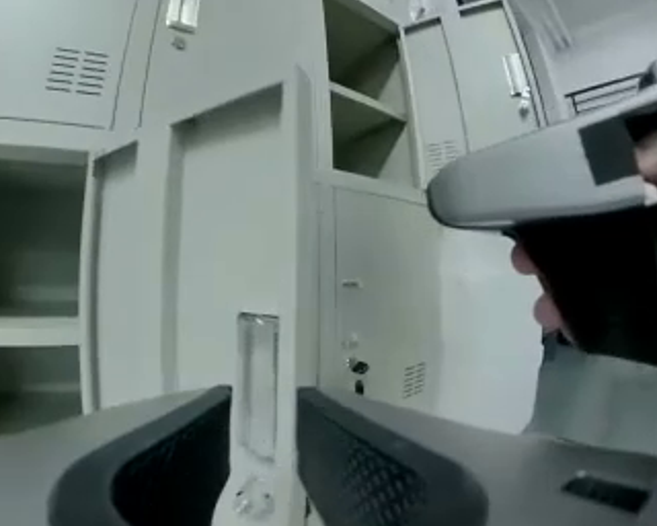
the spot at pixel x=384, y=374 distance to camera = 55.4 cm
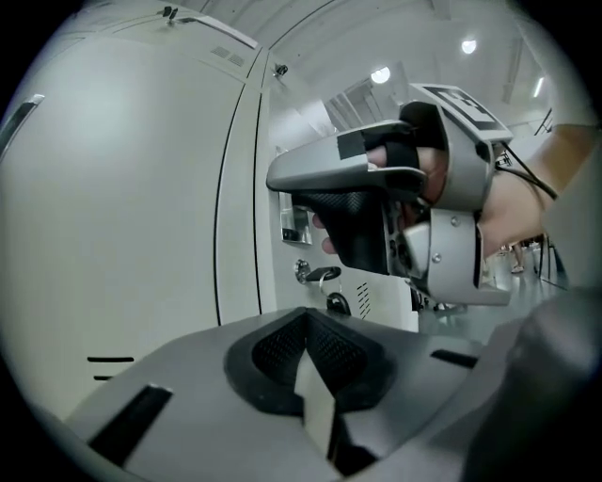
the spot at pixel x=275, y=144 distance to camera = 15.7 cm
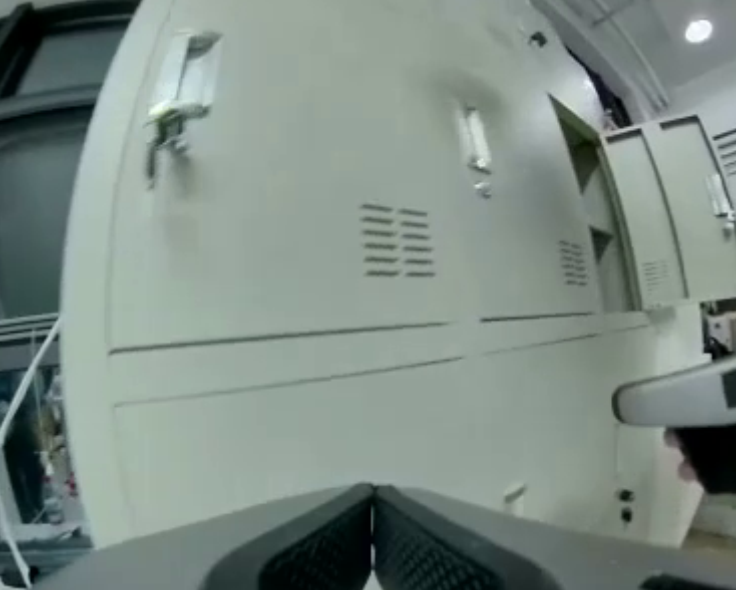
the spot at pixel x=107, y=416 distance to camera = 13.6 cm
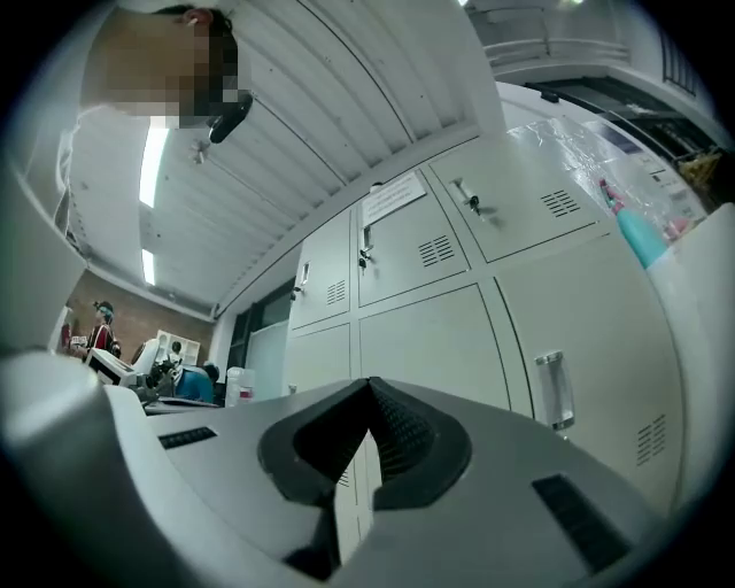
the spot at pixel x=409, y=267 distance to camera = 38.0 cm
